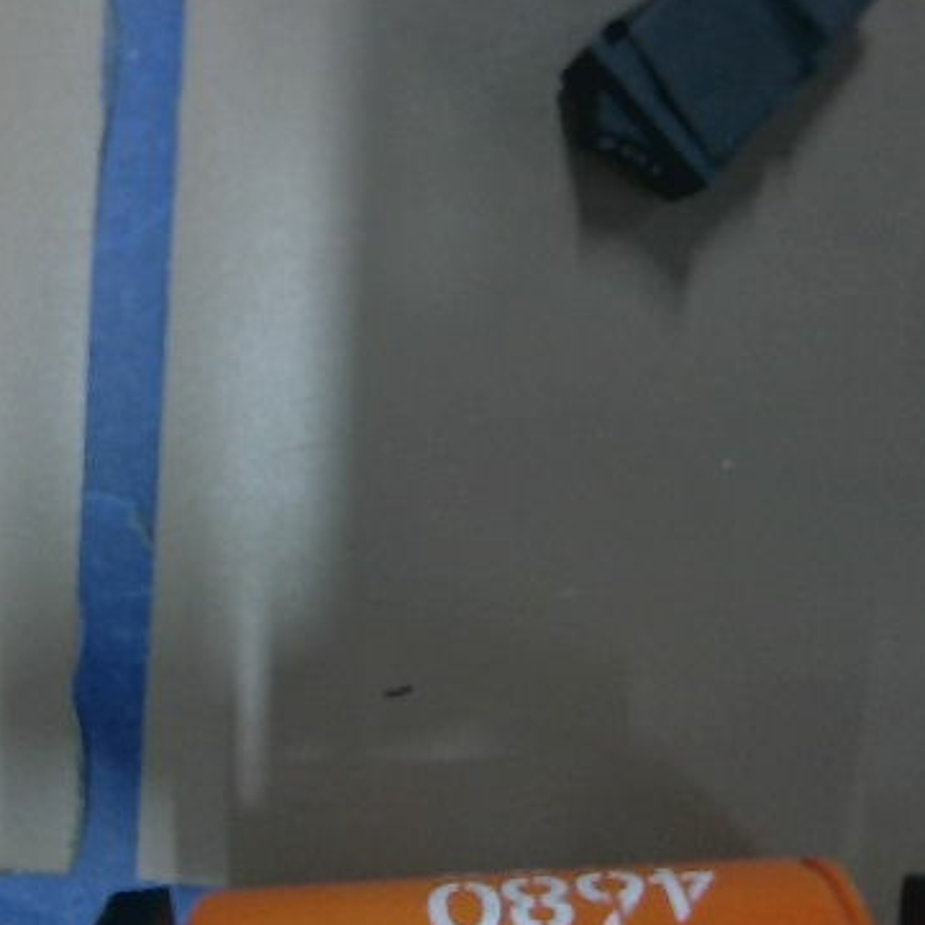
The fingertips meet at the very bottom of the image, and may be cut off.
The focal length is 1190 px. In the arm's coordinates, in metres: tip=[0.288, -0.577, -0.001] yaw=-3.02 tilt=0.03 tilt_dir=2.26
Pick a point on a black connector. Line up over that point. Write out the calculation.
Black connector: pixel (713, 57)
Spot straight below the gripper: (523, 886)
Offset right in the image ≈ 0.020 m
Offset up in the image ≈ 0.107 m
Image right, in the arm's axes = (cos(yaw), sin(yaw)) = (cos(-3.02), sin(-3.02)) = (-0.993, -0.121)
Image up, in the arm's axes = (-sin(yaw), cos(yaw)) = (0.121, -0.993)
Move = offset right × image right + offset up × image up = 0.020 × (-0.993, -0.121) + 0.107 × (0.121, -0.993) = (-0.007, -0.109) m
Target = tip + move = (0.288, -0.577) + (-0.007, -0.109) = (0.281, -0.686) m
Distance to move = √((-0.007)² + (-0.109)²) = 0.109 m
Lined up already (within 0.02 m)? 0.109 ≥ 0.02, so no
